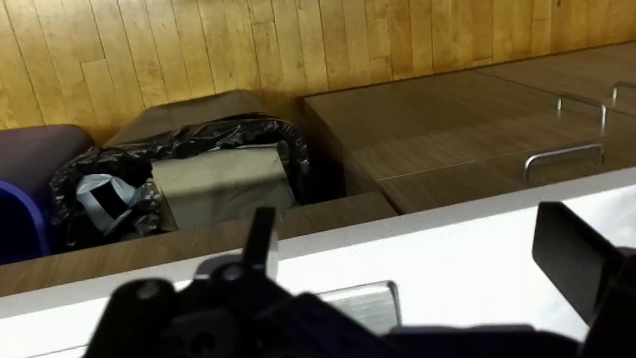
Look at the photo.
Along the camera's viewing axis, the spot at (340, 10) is 118.5cm out.
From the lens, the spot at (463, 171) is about 62.6cm away.
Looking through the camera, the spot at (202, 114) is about 99.1cm away.
